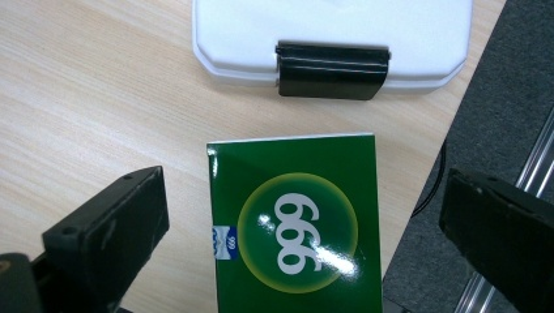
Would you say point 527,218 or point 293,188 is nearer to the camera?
point 527,218

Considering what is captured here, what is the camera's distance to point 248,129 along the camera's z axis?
20.1 centimetres

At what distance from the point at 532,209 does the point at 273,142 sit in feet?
0.29

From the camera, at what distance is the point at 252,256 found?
126 mm

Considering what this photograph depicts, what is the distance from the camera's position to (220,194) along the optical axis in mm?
126

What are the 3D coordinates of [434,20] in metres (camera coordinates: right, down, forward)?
(0.099, -0.085, 0.176)

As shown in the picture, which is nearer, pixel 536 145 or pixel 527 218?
pixel 527 218

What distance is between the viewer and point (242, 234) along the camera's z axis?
12.6cm

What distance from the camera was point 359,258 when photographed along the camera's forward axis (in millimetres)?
128

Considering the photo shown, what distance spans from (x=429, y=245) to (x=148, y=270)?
2.887ft

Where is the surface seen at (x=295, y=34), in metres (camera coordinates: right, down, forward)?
(0.012, -0.075, 0.174)

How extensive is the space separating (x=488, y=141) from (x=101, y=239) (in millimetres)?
1033

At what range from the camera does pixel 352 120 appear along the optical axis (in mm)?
202

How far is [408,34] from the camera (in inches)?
6.93

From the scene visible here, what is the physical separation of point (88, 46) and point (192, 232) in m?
0.15

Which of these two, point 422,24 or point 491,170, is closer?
point 422,24

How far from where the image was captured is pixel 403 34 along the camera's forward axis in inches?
6.93

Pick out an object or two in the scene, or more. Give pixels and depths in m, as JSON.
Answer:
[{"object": "green box", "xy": [297, 226], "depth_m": 0.126}]
